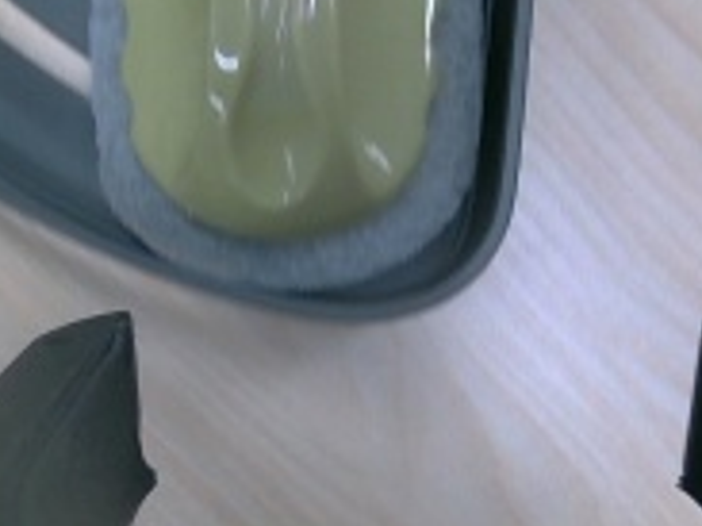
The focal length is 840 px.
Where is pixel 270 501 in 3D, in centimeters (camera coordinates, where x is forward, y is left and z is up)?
(19.4, 1.9, -5.6)

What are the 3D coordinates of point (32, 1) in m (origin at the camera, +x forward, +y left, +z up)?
(0.194, 0.073, 0.060)

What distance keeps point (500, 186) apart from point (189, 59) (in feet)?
0.20

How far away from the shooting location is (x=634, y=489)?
0.650 ft

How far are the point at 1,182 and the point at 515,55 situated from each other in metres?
0.12

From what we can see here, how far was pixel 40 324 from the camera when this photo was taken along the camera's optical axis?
0.634ft

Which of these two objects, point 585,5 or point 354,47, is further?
point 585,5

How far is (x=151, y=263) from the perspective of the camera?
192 mm

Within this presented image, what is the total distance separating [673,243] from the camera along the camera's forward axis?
0.655ft

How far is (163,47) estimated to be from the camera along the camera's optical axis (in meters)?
0.15

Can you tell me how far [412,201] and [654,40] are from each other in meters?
0.08

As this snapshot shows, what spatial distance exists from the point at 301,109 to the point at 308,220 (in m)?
0.02

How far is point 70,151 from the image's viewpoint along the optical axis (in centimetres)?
19.3

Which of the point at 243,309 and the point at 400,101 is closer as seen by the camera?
the point at 400,101

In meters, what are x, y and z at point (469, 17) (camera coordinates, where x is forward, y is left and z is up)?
(0.168, -0.023, 0.048)

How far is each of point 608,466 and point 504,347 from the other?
0.04 metres

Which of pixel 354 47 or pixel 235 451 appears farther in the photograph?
pixel 235 451

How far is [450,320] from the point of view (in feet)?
0.65

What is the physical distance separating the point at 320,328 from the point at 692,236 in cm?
9.1

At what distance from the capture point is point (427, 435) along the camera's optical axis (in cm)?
19.6

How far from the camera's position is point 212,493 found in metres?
0.19
